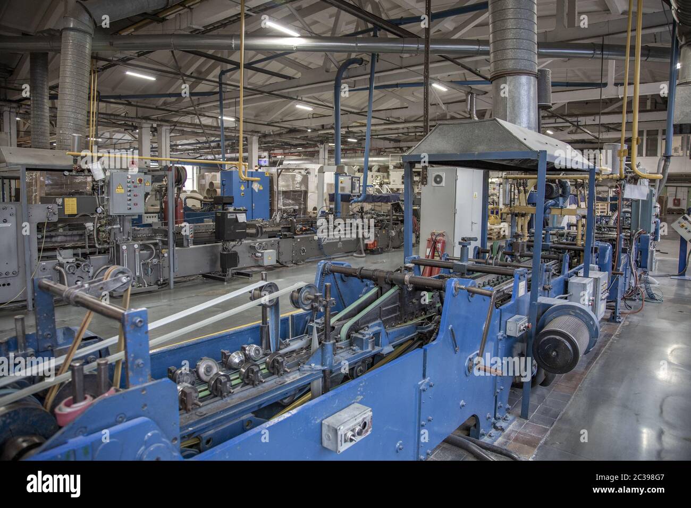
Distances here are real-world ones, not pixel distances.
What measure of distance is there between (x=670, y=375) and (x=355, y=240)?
757 cm

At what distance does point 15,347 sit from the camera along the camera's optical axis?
184cm

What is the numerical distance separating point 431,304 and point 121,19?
7267mm

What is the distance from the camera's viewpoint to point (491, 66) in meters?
3.77

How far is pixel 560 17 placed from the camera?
6887 mm

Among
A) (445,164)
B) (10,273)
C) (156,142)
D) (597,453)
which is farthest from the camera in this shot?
(156,142)

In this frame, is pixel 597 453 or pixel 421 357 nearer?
pixel 421 357

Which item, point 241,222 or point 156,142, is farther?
point 156,142

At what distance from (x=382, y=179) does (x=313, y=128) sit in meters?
3.12

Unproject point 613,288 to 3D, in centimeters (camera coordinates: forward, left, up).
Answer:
(597, -351, -45)

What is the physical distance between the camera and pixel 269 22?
680 cm

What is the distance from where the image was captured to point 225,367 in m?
2.16

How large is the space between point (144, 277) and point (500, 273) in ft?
17.7

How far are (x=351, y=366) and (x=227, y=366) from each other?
64 cm

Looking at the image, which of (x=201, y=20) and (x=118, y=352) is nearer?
(x=118, y=352)

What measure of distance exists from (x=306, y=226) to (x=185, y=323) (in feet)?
17.7

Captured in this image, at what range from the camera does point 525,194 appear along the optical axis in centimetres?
726

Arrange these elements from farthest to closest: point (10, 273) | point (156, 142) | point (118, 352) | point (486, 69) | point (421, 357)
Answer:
1. point (156, 142)
2. point (486, 69)
3. point (10, 273)
4. point (421, 357)
5. point (118, 352)

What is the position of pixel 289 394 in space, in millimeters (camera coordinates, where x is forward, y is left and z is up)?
(2055, 251, -634)

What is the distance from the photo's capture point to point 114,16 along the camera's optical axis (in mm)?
6195

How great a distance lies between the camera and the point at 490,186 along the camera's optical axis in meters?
15.6

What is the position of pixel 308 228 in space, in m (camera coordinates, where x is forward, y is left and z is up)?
(10.04, 0.83, 0.56)
